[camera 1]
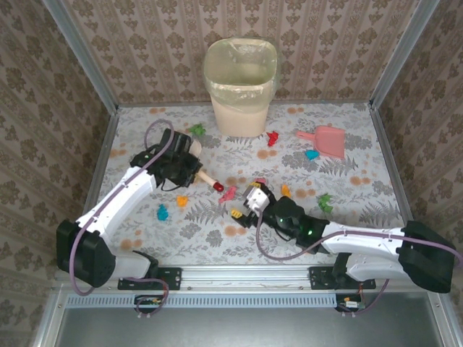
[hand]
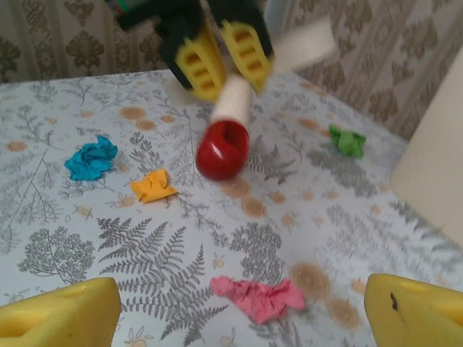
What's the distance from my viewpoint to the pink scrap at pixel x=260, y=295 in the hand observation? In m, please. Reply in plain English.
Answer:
In camera coordinates, the pink scrap at pixel x=260, y=295 in the hand observation has a depth of 0.264 m.
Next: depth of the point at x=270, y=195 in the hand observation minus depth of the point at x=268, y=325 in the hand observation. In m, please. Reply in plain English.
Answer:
The range offset of the point at x=270, y=195 in the hand observation beyond the point at x=268, y=325 in the hand observation is 0.128 m.
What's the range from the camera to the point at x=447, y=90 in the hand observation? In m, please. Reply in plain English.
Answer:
Seen from the camera, the point at x=447, y=90 in the hand observation lies at a depth of 0.341 m.
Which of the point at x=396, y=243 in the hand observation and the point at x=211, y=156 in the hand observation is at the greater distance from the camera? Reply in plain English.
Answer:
Comparing the point at x=396, y=243 in the hand observation with the point at x=211, y=156 in the hand observation, the object at greater depth is the point at x=396, y=243 in the hand observation.
